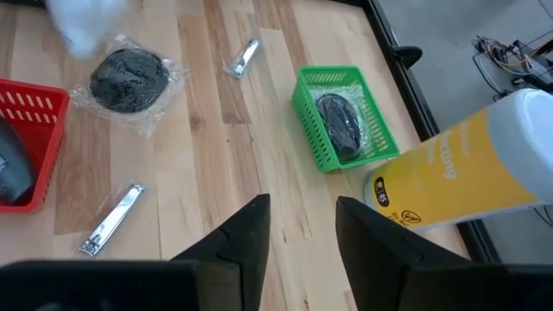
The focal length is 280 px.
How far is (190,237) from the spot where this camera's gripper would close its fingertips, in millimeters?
226

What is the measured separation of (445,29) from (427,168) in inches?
123.52

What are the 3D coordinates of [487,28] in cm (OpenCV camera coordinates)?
(237.7, -143.9, 312.8)

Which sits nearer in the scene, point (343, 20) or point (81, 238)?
point (81, 238)

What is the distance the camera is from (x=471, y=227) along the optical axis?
17.48 inches

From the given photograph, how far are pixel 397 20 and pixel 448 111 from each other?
3.096ft

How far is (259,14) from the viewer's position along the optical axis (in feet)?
1.585

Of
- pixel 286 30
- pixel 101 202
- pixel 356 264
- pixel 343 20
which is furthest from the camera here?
pixel 343 20

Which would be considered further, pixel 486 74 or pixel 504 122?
pixel 486 74

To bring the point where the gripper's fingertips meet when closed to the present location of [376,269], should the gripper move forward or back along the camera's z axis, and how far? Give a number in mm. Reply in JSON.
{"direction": "back", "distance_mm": 38}

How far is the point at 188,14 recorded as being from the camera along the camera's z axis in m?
0.423

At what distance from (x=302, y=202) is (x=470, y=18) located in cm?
378.3

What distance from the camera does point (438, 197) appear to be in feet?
1.003

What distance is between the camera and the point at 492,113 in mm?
261

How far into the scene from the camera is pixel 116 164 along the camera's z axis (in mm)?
300

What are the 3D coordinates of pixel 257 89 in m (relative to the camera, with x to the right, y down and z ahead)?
(-0.029, -0.099, 0.414)

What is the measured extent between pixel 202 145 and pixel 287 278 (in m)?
0.187

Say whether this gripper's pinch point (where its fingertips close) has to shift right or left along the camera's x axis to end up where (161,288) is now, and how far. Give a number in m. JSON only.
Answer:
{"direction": "left", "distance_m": 0.025}

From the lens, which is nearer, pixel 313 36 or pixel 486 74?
pixel 313 36

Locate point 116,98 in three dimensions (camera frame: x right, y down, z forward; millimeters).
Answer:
(-186, -67, 323)

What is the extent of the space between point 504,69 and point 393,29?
4.644 ft

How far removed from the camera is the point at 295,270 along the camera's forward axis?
327mm

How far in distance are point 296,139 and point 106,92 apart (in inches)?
9.64

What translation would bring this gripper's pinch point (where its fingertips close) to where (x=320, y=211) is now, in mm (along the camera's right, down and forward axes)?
(47, 53, 262)

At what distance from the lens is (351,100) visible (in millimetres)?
415

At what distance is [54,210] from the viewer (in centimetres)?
26.2

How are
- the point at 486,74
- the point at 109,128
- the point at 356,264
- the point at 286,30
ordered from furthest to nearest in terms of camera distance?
1. the point at 486,74
2. the point at 286,30
3. the point at 109,128
4. the point at 356,264
